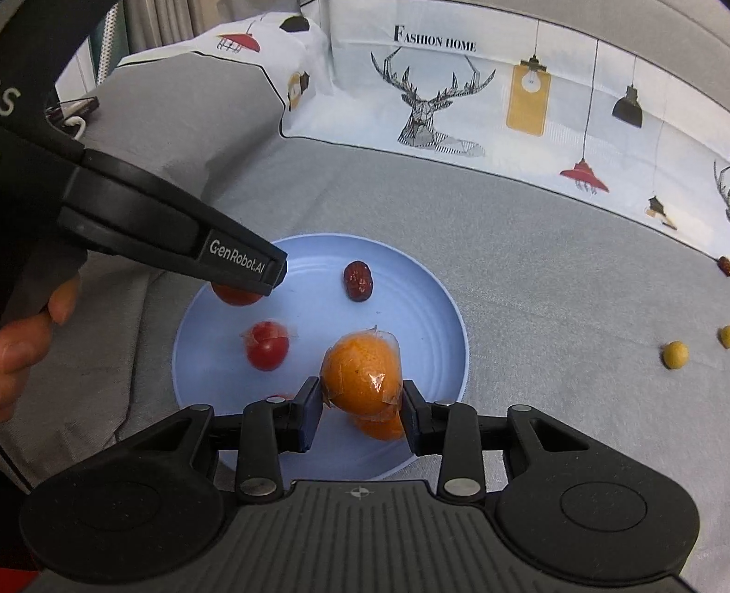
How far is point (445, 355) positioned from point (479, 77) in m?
0.44

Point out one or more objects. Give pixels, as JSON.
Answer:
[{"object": "phone", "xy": [70, 108]}]

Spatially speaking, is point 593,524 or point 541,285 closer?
point 593,524

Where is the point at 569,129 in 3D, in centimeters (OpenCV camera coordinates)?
(30.8, -25.4, 41.2)

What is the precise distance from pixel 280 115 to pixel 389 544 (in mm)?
473

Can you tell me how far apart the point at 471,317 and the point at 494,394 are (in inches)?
2.59

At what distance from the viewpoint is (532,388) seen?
0.723 feet

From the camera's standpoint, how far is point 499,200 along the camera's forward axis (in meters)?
0.36

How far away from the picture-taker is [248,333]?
220 mm

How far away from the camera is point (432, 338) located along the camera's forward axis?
238 mm

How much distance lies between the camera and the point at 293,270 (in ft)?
0.92

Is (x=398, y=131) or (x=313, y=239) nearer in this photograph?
(x=313, y=239)

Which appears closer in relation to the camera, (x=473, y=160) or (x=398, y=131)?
(x=473, y=160)

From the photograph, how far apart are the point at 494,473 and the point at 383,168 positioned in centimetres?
34.6

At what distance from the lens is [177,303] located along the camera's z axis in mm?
263

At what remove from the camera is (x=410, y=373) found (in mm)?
225

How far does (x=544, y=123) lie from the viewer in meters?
0.42

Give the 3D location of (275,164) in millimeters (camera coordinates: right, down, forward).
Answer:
(-112, -165, 401)
